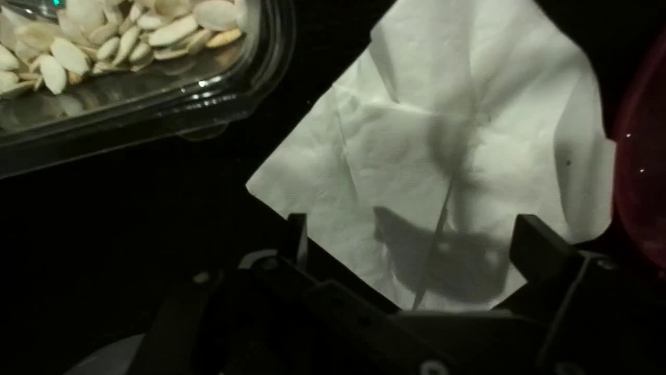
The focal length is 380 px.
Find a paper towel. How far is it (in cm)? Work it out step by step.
Position in the image: (405, 140)
Endpoints: (364, 281), (565, 35)
Size in the image = sqrt((565 - 364)**2 + (281 - 35)**2) = 318 px
Actual size ~ 16.4 cm
Depth = focal length * actual size / size in the image = 380 * 16.4 / 318 = 19.6 cm
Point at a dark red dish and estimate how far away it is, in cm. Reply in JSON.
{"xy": [642, 208], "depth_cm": 19.8}
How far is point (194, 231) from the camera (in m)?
0.230
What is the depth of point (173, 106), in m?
0.125
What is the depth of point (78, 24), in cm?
15.6
